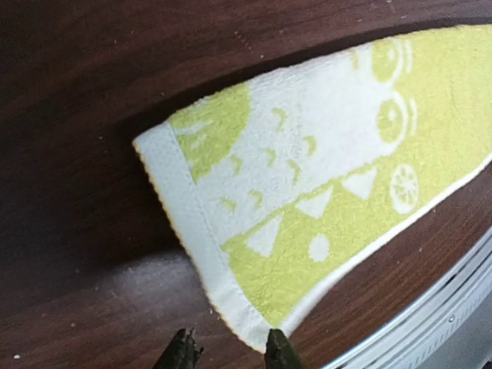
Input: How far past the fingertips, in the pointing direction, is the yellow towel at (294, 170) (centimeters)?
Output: 6.7
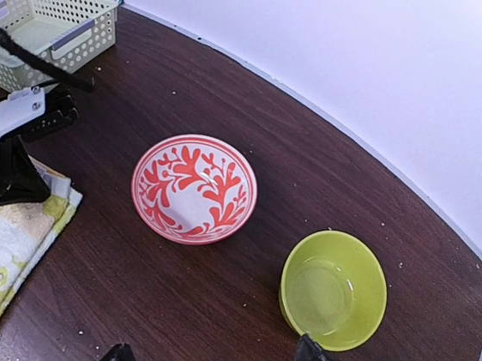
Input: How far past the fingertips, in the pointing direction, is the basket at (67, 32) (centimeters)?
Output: 33.1
